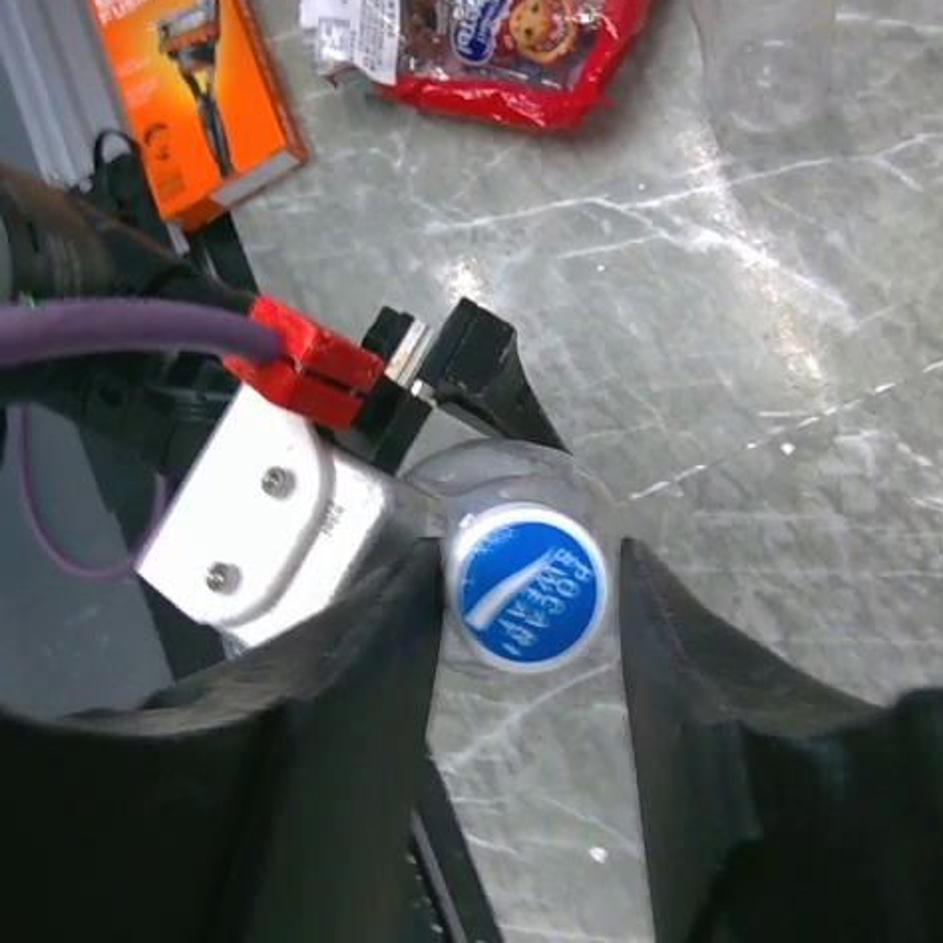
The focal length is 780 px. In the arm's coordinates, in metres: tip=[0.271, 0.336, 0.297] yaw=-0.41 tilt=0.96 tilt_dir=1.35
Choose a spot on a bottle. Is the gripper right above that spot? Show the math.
Bottle: pixel (530, 516)
Where the gripper would land: (528, 558)
Gap right in the picture ≈ 0.005 m
Gap up in the picture ≈ 0.008 m
Picture right, in the arm's axes = (cos(yaw), sin(yaw)) = (cos(-0.41), sin(-0.41)) = (0.917, -0.399)
Picture up, in the arm's axes = (-sin(yaw), cos(yaw)) = (0.399, 0.917)
Move = gap right · picture right + gap up · picture up = 0.005 · (0.917, -0.399) + 0.008 · (0.399, 0.917) = (0.008, 0.005) m
New position = tip + move = (0.271, 0.336) + (0.008, 0.005) = (0.279, 0.341) m
Distance to move = √(0.008² + 0.005²) = 0.009 m
Lined up (within 0.02 m)? 0.009 < 0.02, so yes
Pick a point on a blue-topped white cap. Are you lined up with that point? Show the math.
Blue-topped white cap: pixel (526, 565)
Where the gripper would land: (528, 558)
Gap right in the picture ≈ 0.005 m
Gap up in the picture ≈ 0.000 m
Picture right, in the arm's axes = (cos(yaw), sin(yaw)) = (cos(-0.41), sin(-0.41)) = (0.917, -0.399)
Picture up, in the arm's axes = (-sin(yaw), cos(yaw)) = (0.399, 0.917)
Move = gap right · picture right + gap up · picture up = 0.005 · (0.917, -0.399) + 0.000 · (0.399, 0.917) = (0.005, -0.002) m
New position = tip + move = (0.271, 0.336) + (0.005, -0.002) = (0.276, 0.334) m
Distance to move = √(0.005² + (-0.002)²) = 0.005 m
Lined up (within 0.02 m)? 0.005 < 0.02, so yes
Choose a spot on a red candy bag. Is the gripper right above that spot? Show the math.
Red candy bag: pixel (504, 56)
Where the gripper would land: (528, 558)
Gap right in the picture ≈ -0.093 m
Gap up in the picture ≈ 0.253 m
Picture right, in the arm's axes = (cos(yaw), sin(yaw)) = (cos(-0.41), sin(-0.41)) = (0.917, -0.399)
Picture up, in the arm's axes = (-sin(yaw), cos(yaw)) = (0.399, 0.917)
Move = gap right · picture right + gap up · picture up = -0.093 · (0.917, -0.399) + 0.253 · (0.399, 0.917) = (0.016, 0.269) m
New position = tip + move = (0.271, 0.336) + (0.016, 0.269) = (0.287, 0.605) m
Distance to move = √(0.016² + 0.269²) = 0.269 m
Lined up (within 0.02 m)? 0.269 ≥ 0.02, so no
